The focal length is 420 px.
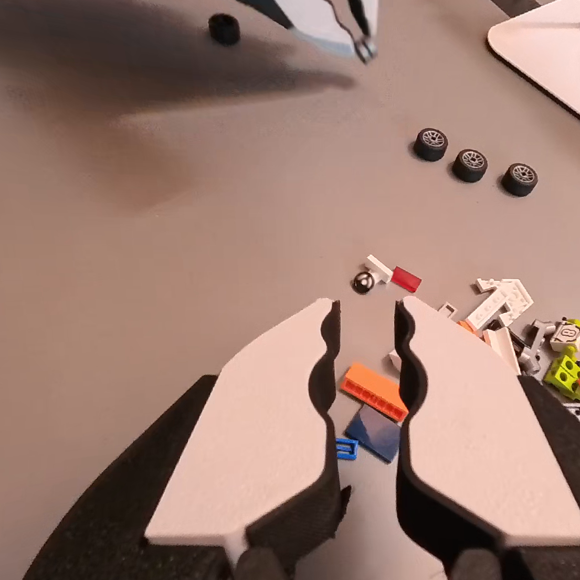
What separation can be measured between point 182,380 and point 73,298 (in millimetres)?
66

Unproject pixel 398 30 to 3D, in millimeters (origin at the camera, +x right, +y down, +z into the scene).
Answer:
(93, -208, 355)

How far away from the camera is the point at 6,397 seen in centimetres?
19.4

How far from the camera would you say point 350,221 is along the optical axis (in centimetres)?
24.7

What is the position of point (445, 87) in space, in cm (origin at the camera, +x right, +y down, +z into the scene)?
(12.1, -15.1, 31.8)

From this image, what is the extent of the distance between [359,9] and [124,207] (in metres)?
0.184

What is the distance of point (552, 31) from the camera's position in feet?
1.184

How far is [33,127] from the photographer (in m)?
0.280

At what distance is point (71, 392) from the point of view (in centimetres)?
19.5

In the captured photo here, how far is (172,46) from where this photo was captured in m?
0.327

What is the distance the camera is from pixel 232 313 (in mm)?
215

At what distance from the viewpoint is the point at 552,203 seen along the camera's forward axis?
25.8 cm

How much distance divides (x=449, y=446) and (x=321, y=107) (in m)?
0.274
